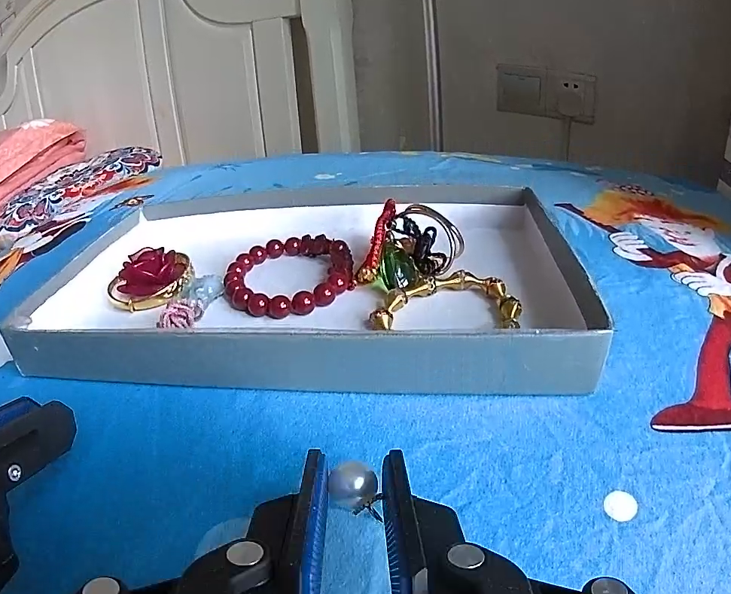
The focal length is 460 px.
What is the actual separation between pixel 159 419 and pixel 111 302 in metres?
0.122

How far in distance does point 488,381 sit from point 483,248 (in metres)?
0.130

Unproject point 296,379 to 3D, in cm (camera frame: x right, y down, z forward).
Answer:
(-2.8, 3.3, 18.2)

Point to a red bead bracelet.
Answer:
(290,285)

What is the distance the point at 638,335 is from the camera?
206 millimetres

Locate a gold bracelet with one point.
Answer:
(449,300)

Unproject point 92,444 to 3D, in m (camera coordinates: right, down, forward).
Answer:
(-0.116, 0.059, 0.165)

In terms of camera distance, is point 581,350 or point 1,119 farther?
point 1,119

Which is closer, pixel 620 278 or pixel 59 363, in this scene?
pixel 59 363

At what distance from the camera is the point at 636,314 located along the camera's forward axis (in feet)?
0.726

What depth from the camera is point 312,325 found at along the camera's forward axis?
8.92 inches

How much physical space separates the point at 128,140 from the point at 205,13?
1.373ft

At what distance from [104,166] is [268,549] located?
2.858 ft

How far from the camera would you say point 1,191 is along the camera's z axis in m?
0.879

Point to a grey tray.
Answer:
(306, 372)

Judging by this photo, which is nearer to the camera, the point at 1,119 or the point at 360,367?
the point at 360,367

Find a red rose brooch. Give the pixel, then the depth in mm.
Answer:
(147, 278), 253 mm

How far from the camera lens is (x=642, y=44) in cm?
60.2

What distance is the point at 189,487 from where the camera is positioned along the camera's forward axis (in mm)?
146

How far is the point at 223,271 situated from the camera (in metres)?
0.282

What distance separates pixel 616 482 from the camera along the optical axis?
13.5 centimetres
